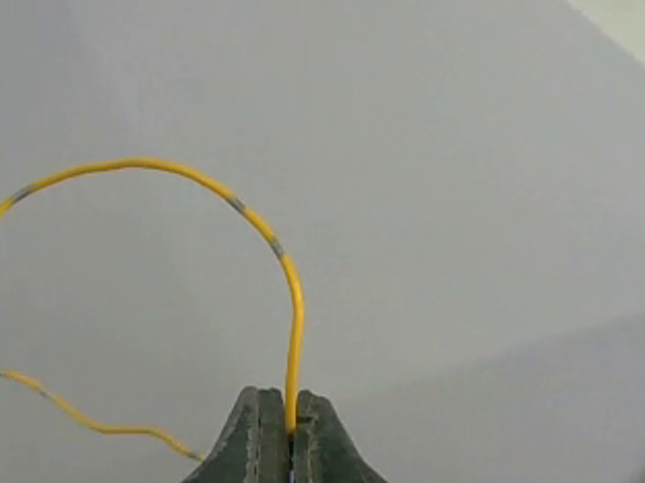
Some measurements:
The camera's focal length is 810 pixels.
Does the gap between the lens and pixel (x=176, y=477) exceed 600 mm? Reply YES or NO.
YES
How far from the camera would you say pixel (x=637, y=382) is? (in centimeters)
About 101.2 cm
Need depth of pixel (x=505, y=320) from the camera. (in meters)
About 0.917 m
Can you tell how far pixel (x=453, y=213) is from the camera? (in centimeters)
About 85.1 cm
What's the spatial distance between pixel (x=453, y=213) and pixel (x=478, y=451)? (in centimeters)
About 31.6 cm
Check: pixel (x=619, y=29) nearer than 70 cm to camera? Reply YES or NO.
NO
